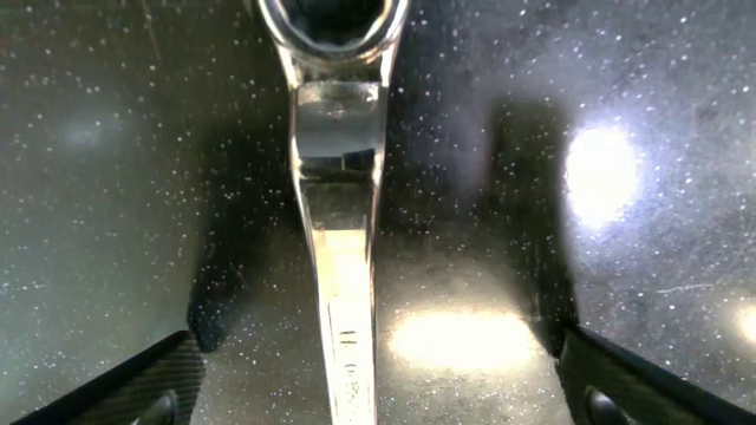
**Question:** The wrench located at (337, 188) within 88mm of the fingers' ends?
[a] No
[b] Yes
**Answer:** [b] Yes

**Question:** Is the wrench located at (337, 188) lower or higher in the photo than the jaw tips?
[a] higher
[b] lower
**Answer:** [a] higher

